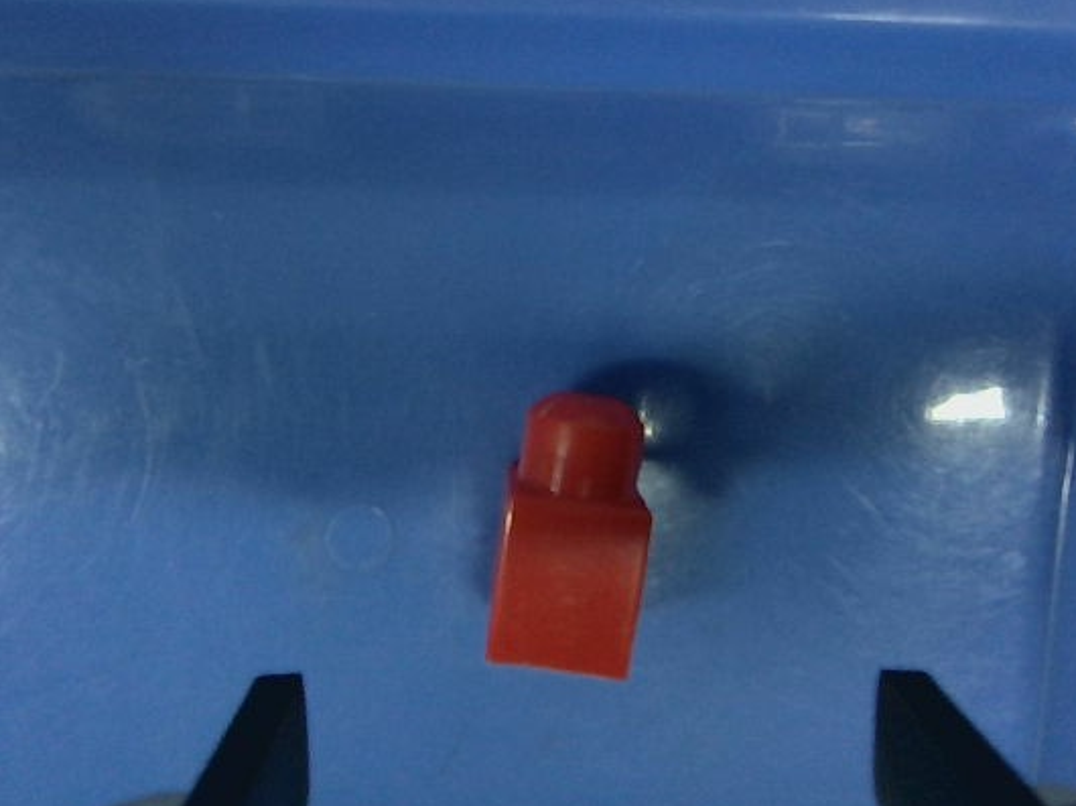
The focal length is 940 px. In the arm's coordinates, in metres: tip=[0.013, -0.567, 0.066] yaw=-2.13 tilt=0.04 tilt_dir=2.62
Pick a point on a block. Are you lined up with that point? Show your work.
Block: pixel (569, 547)
Spot straight below the gripper: (583, 610)
Offset right in the image ≈ -0.003 m
Offset up in the image ≈ 0.014 m
Image right, in the arm's axes = (cos(yaw), sin(yaw)) = (cos(-2.13), sin(-2.13)) = (-0.531, -0.848)
Image up, in the arm's axes = (-sin(yaw), cos(yaw)) = (0.848, -0.531)
Move = offset right × image right + offset up × image up = -0.003 × (-0.531, -0.848) + 0.014 × (0.848, -0.531) = (0.013, -0.005) m
Target = tip + move = (0.013, -0.567) + (0.013, -0.005) = (0.026, -0.572) m
Length of the move = √(0.013² + (-0.005)²) = 0.014 m
Lined up (within 0.02 m)? 0.014 < 0.02, so yes
